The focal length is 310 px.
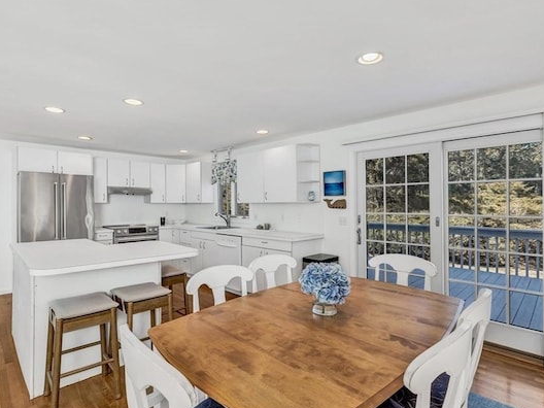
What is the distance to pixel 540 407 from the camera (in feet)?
7.08

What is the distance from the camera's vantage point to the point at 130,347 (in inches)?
36.7

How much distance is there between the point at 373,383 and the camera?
3.47 ft

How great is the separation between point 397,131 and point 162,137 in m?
3.17

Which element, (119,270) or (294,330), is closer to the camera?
(294,330)

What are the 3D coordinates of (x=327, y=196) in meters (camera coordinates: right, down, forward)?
(0.74, -0.10, 4.27)

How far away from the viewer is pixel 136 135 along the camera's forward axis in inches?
171

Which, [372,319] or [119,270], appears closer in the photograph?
[372,319]

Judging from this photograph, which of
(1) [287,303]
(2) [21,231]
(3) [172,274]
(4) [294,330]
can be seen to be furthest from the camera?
(2) [21,231]

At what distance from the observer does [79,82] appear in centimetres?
240

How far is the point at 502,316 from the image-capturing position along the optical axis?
2.99 metres

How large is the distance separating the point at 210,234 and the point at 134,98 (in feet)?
9.23

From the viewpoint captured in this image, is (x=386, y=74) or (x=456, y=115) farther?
(x=456, y=115)

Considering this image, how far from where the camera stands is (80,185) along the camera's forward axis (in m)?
4.77

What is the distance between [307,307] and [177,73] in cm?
187

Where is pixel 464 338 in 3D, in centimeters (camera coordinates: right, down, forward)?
(64, 45, 106)

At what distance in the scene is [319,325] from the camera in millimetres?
1561

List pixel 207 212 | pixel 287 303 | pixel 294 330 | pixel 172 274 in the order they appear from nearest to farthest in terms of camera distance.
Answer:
pixel 294 330, pixel 287 303, pixel 172 274, pixel 207 212

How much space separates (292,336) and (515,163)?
2.74 metres

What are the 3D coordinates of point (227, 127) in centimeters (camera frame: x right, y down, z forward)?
(-58, -98, 395)

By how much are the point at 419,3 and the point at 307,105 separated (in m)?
1.61

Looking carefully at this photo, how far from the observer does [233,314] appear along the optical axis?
5.50ft

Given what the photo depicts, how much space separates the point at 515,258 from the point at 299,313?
2385 mm
